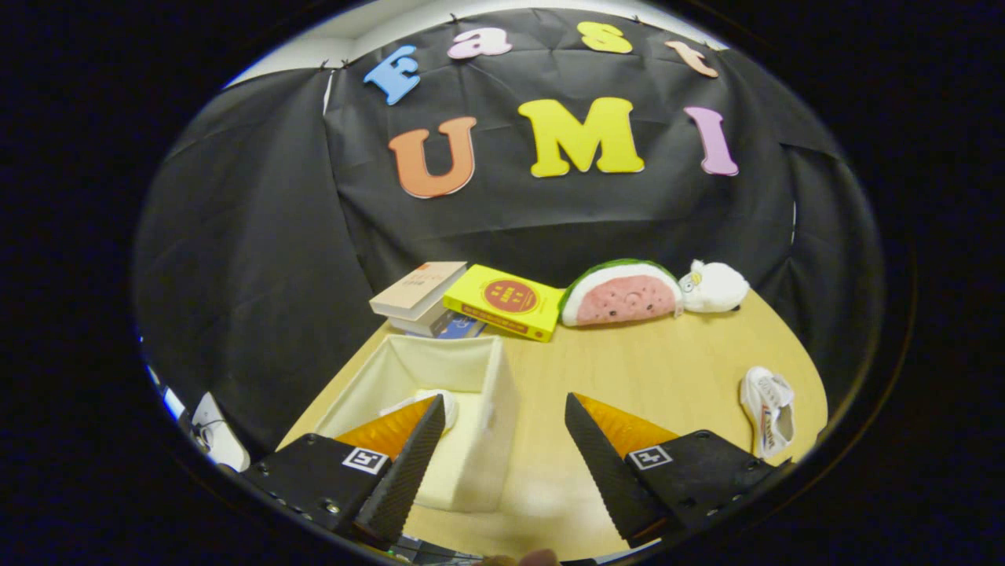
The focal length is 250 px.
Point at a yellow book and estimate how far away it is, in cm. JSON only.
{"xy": [506, 300], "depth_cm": 57.4}
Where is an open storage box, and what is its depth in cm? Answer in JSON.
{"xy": [480, 439], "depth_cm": 20.2}
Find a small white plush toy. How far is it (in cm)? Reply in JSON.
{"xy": [716, 286], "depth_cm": 45.4}
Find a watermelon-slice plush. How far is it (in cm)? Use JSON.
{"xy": [620, 295], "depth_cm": 50.8}
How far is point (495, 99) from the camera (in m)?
0.58
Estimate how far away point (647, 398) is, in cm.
33.6
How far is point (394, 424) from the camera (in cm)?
9.8
